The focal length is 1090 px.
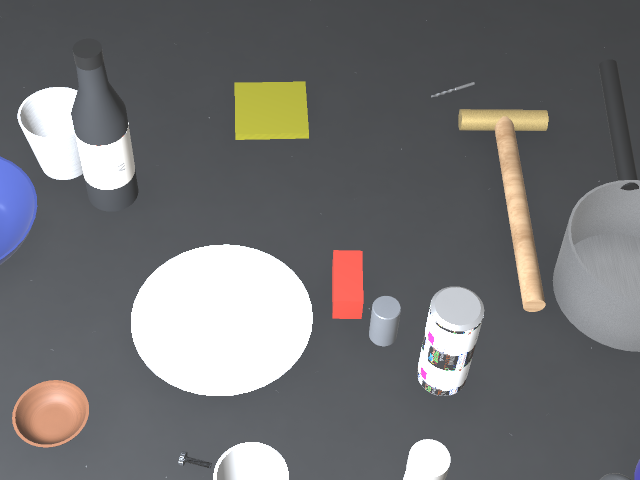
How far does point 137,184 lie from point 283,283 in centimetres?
23.1

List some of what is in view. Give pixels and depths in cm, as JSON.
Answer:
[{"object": "tile", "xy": [271, 110], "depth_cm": 139.1}, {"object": "block", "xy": [347, 284], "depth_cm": 119.8}]

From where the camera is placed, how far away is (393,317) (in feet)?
3.77

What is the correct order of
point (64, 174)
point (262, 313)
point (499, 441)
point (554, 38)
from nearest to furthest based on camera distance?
point (499, 441)
point (262, 313)
point (64, 174)
point (554, 38)

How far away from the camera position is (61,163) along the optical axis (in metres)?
1.29

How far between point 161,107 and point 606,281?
59.5 cm

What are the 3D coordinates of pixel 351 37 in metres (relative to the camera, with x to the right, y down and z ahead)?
(0.043, -0.278, 1.495)

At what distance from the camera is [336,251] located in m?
1.23

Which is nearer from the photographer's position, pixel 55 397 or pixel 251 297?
pixel 55 397

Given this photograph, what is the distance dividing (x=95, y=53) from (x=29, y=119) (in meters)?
0.21

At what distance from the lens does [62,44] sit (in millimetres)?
1467

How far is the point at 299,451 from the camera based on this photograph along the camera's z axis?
111.1 centimetres

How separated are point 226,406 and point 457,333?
0.852ft

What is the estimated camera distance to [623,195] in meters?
1.24

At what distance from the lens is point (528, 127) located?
1.38 m

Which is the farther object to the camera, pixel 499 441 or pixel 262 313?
pixel 262 313

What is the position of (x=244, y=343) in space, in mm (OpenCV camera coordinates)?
(-82, 112, 1183)

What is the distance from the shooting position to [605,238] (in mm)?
1289
